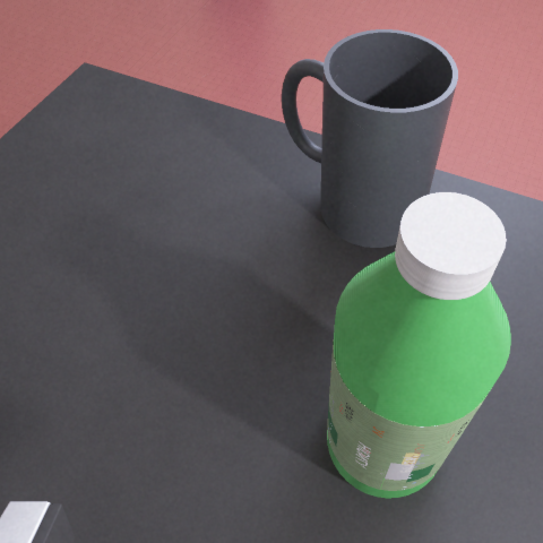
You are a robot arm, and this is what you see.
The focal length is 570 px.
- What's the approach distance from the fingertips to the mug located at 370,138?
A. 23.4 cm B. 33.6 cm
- A.
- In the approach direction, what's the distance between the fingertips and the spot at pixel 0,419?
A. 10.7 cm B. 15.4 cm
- B.
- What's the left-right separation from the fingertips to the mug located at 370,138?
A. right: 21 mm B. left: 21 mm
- A.
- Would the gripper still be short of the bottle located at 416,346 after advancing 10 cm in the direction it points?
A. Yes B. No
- B.
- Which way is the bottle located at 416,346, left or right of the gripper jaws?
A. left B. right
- B.
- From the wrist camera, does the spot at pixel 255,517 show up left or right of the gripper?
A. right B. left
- B.
